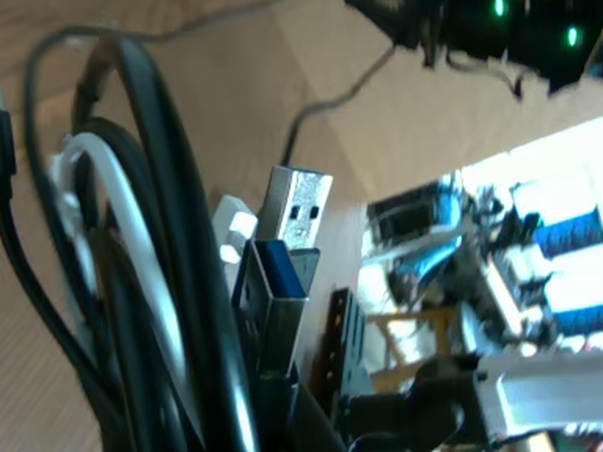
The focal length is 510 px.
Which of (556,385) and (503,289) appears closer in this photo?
(556,385)

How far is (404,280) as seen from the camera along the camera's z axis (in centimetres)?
320.1

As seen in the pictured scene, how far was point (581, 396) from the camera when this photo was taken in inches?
18.09

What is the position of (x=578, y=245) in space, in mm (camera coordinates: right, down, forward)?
(1595, 112, 3221)

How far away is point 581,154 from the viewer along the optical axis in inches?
123.86

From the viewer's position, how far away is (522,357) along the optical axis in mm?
493

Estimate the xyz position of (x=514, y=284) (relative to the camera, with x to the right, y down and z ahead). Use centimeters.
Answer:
(119.1, 33.3, 309.9)

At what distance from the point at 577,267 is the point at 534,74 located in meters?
3.300

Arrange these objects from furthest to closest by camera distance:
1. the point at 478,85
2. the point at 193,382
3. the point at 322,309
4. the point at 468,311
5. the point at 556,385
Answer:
1. the point at 468,311
2. the point at 478,85
3. the point at 322,309
4. the point at 556,385
5. the point at 193,382

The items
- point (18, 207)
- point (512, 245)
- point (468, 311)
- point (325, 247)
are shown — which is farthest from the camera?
point (512, 245)

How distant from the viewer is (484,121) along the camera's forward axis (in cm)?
94.1

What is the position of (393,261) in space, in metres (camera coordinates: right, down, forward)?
(0.545, 0.214, 3.231)

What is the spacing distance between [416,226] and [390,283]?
410 mm

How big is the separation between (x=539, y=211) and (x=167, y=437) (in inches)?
133.93

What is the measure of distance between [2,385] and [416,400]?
0.371 m

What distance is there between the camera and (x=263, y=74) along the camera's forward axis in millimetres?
741

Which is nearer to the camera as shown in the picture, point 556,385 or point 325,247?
point 556,385

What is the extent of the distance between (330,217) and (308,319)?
0.774 feet

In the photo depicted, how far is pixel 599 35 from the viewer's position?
1.364ft

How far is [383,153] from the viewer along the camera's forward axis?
39.42 inches

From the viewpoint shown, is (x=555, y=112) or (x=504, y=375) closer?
(x=504, y=375)

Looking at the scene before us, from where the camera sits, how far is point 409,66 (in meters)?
0.897

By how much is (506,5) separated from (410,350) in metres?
2.405
